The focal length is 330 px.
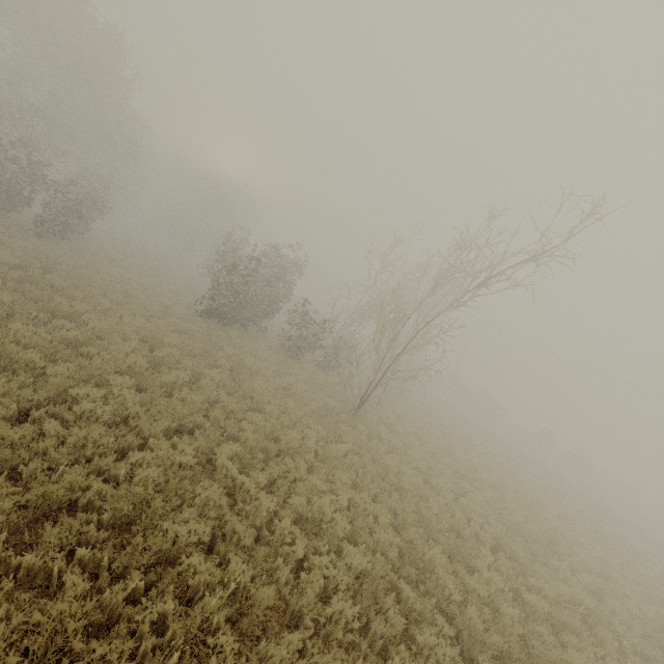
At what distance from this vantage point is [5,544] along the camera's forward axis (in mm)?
3922

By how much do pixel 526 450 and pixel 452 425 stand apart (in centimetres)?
1420

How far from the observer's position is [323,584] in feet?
18.8

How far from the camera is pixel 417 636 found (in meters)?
5.78

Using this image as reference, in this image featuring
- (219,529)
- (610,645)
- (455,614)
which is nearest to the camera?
(219,529)

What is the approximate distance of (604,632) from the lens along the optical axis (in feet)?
26.5

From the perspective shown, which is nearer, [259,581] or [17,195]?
[259,581]

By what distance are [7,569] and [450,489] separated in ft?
41.5

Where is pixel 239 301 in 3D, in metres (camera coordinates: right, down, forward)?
(-5.68, -1.87, 20.31)

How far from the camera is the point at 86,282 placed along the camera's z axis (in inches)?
619

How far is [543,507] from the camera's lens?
15.8 m

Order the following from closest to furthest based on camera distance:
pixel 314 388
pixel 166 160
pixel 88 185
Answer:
pixel 314 388 < pixel 88 185 < pixel 166 160

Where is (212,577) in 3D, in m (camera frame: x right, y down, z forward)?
(-1.83, 3.74, 5.06)

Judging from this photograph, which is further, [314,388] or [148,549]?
[314,388]

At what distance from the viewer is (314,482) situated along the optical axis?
27.7 feet

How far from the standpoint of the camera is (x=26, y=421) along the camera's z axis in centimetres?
644

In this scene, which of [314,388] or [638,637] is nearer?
[638,637]

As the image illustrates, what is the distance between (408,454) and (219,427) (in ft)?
30.1

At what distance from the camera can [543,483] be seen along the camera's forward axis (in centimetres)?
2134

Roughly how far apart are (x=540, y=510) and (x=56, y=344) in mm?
18918

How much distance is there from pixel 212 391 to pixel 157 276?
19358 millimetres
